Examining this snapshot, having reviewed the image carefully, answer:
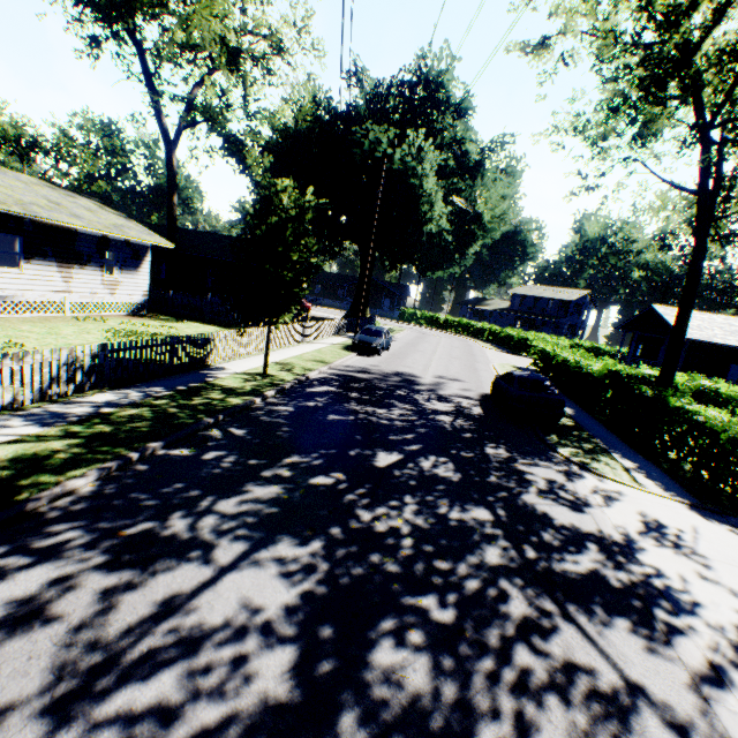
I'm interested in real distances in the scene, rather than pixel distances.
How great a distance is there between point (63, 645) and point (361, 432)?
722cm

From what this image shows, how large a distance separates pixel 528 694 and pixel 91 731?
401cm

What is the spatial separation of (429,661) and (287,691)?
5.01 ft

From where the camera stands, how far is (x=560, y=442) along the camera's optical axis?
12102 mm

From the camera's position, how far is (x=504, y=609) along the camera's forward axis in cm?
491

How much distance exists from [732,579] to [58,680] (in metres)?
9.53

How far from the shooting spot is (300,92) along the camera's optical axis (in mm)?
37188

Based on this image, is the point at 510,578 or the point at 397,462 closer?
the point at 510,578

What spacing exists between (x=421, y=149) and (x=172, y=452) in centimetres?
3708

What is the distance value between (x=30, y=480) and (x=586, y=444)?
14161 millimetres

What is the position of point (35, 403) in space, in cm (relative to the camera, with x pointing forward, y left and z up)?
(840, 760, -77)

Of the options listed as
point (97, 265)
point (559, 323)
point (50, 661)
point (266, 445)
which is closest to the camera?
point (50, 661)

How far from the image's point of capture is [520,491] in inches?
327

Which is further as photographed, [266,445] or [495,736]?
[266,445]

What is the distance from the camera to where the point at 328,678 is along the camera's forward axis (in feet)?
12.0

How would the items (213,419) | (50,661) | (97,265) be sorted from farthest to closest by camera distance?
(97,265) → (213,419) → (50,661)

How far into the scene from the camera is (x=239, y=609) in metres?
4.25

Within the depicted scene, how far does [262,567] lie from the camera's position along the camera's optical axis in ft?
16.1

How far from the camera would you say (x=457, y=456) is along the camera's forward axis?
31.8 ft

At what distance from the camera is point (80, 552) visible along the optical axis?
466 cm

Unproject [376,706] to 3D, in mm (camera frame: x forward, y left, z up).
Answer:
(3488, -71, -3189)

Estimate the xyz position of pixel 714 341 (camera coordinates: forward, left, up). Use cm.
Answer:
(2480, -2321, 182)

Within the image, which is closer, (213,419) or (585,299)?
(213,419)
